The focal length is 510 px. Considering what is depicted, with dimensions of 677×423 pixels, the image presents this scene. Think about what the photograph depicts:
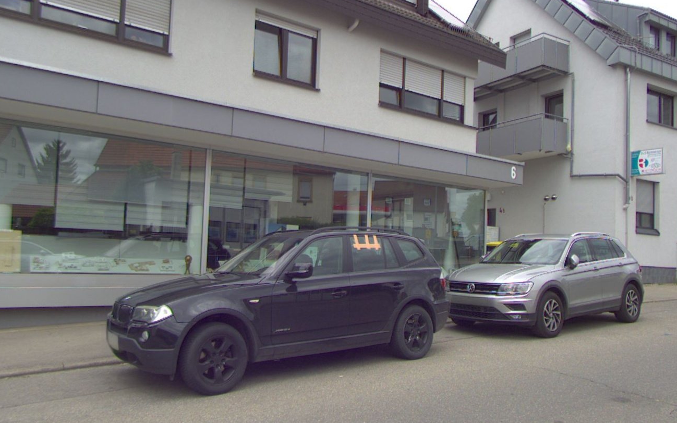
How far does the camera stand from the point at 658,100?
2055cm

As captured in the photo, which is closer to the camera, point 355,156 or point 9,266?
point 9,266

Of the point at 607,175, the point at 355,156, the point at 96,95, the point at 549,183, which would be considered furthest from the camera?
the point at 549,183

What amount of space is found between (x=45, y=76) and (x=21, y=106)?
0.75 meters

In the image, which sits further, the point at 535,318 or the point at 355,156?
the point at 355,156

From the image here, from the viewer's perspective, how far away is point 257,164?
36.3ft

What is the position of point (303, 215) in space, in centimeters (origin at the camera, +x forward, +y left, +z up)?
(2017, 140, -13)

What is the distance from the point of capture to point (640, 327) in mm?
8626

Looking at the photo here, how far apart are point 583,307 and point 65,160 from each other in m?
9.29

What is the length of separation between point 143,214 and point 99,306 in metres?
1.80

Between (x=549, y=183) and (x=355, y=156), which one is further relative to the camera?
(x=549, y=183)

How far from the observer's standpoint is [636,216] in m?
18.8

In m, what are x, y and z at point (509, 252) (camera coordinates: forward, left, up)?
(10.68, -3.44, -0.80)

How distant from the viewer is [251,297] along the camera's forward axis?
17.5 feet

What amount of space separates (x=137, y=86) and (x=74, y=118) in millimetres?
1222

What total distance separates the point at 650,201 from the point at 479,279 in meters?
14.0

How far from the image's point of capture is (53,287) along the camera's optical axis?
26.5 ft

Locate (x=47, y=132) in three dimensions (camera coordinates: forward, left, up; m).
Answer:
(8.55, 5.04, 1.31)

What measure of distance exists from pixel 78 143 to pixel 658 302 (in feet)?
42.4

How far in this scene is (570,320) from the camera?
9.61m

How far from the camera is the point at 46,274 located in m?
8.03

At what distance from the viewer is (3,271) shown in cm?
765

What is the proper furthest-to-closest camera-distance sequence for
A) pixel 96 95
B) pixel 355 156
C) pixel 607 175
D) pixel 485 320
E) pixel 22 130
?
pixel 607 175 > pixel 355 156 > pixel 485 320 > pixel 22 130 > pixel 96 95
